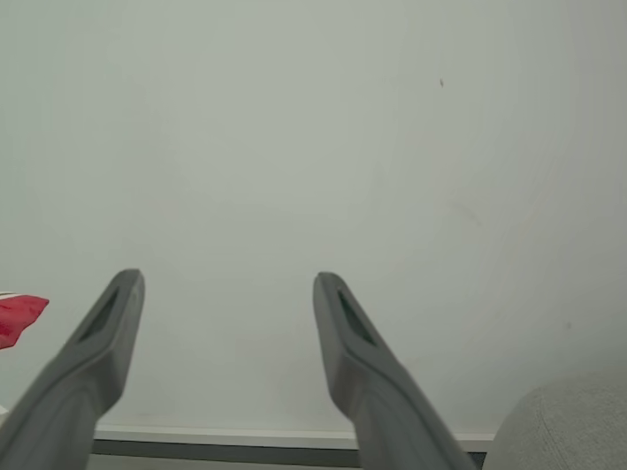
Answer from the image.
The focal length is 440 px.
**Question:** From the camera, how far is the spot at pixel (x=159, y=172)? Reply in plain English.
**Answer:** It's 610 millimetres away.

**Question:** I'd like the distance from the camera to the spot at pixel (x=100, y=100). Reply in plain English.
**Answer:** Its depth is about 584 millimetres.

**Question:** Tell me the distance between the camera and the spot at pixel (x=588, y=87). Reply in plain English.
**Answer:** About 546 millimetres from the camera.

**Question:** What's the depth of the spot at pixel (x=198, y=318) in this frame? Reply in plain English.
**Answer:** 677 millimetres.

